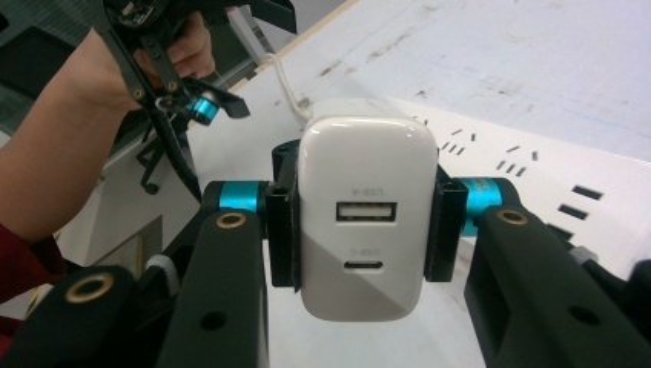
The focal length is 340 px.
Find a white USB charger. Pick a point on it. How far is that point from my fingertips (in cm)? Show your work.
Where the fingertips would meet: pixel (351, 203), depth ≈ 11.2 cm
White USB charger: pixel (361, 223), depth ≈ 9.0 cm
Ahead = object depth - fingertip depth = 9.0 - 11.2 = -2.2 cm
Right of the fingertips ≈ 0.1 cm
Down from the fingertips ≈ 0.4 cm
Distance = sqrt(ahead^2 + right^2 + down^2) = sqrt((-2.2)^2 + 0.1^2 + 0.4^2) = 2.2 cm
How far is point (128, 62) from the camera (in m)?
0.226
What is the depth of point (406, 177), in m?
0.085
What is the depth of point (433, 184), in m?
0.088
